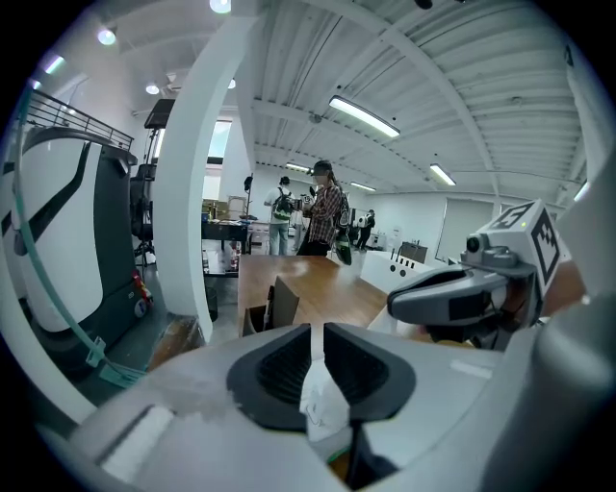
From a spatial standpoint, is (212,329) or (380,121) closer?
(212,329)

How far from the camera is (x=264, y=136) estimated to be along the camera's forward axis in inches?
115.88

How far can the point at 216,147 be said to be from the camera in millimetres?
4386

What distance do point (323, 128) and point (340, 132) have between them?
0.311 meters

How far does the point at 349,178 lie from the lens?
4280mm

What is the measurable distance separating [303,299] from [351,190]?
16.262 ft

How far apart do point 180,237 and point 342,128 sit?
2890 millimetres

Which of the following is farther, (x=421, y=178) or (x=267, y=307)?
(x=421, y=178)

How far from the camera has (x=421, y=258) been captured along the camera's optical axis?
3.938 metres

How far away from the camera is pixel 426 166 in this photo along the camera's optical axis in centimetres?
266.5

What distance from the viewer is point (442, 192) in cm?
333.6

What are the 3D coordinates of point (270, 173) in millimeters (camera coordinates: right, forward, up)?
(-1482, 4798, 2740)

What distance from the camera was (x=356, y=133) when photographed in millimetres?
2245

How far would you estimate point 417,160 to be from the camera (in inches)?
102.22

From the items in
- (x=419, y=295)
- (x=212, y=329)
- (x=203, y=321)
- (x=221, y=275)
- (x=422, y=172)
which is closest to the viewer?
(x=419, y=295)

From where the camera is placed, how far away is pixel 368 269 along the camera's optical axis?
2.589 m

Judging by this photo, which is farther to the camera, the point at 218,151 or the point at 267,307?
the point at 218,151

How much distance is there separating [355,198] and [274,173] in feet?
9.933

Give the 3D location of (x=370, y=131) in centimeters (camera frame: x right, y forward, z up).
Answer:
(106.7, 214.0, 218.0)

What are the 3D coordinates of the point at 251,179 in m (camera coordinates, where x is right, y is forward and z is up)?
(-1.114, 2.423, 1.296)

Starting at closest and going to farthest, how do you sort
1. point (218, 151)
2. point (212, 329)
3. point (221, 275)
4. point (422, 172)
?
point (212, 329), point (221, 275), point (422, 172), point (218, 151)

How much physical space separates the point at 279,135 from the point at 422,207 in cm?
459.2

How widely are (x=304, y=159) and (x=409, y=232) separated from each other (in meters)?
4.065
